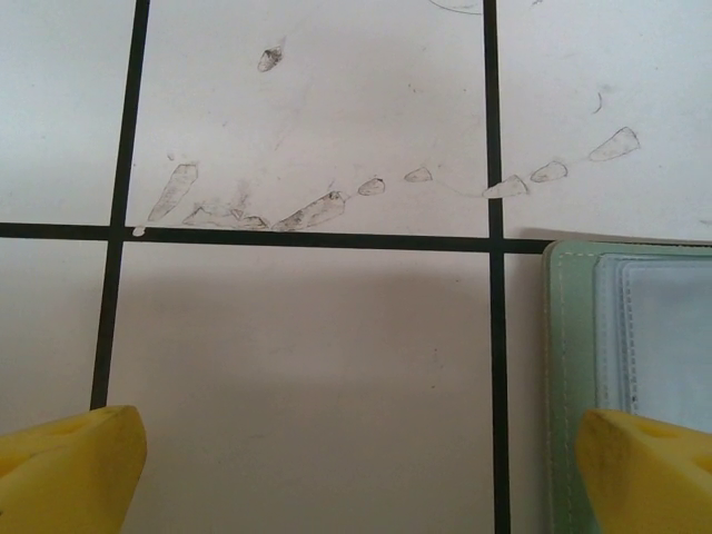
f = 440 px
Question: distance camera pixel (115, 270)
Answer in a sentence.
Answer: Pixel (115, 270) sits 11 centimetres from the camera.

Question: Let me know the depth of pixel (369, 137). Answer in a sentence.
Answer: Pixel (369, 137) has a depth from the camera of 12 centimetres.

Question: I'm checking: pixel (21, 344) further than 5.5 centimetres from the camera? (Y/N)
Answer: Y

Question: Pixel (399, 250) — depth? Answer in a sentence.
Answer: The distance from the camera to pixel (399, 250) is 12 centimetres.

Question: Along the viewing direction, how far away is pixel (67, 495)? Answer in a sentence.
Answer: The range from the camera to pixel (67, 495) is 7 centimetres.

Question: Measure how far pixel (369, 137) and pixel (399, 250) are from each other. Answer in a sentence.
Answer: The Euclidean distance from pixel (369, 137) to pixel (399, 250) measures 3 centimetres.

